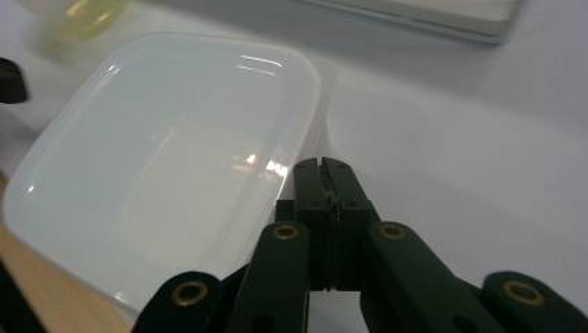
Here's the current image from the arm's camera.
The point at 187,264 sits 16.3 cm from the camera.
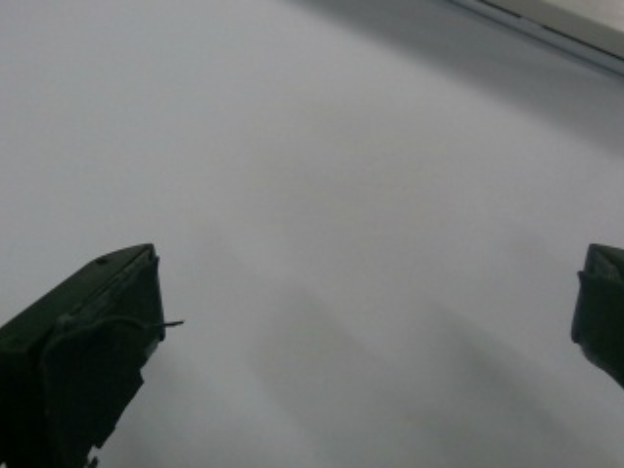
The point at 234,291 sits 13.4 cm from the camera.
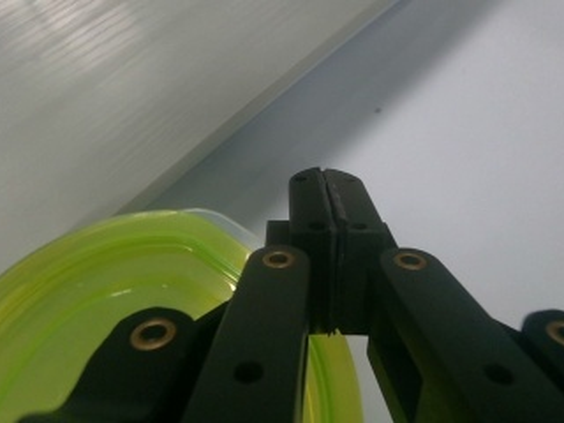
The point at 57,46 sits 19.2 cm from the camera.
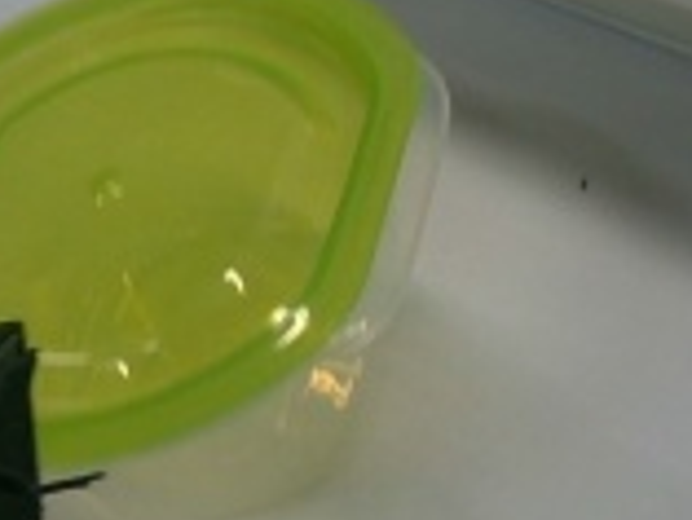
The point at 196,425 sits 12.8 cm from the camera.
